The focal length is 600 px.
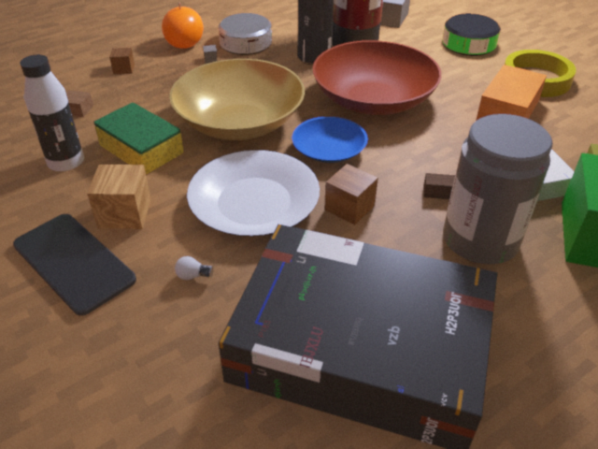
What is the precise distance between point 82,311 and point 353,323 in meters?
0.26

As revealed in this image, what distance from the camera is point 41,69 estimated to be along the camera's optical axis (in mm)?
651

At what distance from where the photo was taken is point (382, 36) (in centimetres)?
99.7

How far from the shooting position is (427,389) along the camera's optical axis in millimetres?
447

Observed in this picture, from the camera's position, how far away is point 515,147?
0.54m

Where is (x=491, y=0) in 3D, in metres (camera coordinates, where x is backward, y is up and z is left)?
(-1.103, 0.405, -0.349)

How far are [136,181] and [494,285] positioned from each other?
372 mm

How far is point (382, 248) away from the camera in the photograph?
0.55m

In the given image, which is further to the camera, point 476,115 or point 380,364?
point 476,115

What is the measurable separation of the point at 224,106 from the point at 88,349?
0.41 metres

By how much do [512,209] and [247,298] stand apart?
0.848 ft

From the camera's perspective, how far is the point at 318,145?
30.13 inches

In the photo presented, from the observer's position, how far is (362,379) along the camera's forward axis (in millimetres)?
453

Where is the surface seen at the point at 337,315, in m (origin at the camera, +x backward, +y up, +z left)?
(-0.497, -0.075, -0.032)

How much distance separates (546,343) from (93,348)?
0.41 m

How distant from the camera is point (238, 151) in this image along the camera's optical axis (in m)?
0.76

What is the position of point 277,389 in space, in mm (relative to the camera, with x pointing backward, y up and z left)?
(-496, -136, 18)

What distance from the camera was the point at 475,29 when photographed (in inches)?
36.90

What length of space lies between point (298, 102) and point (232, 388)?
388 millimetres
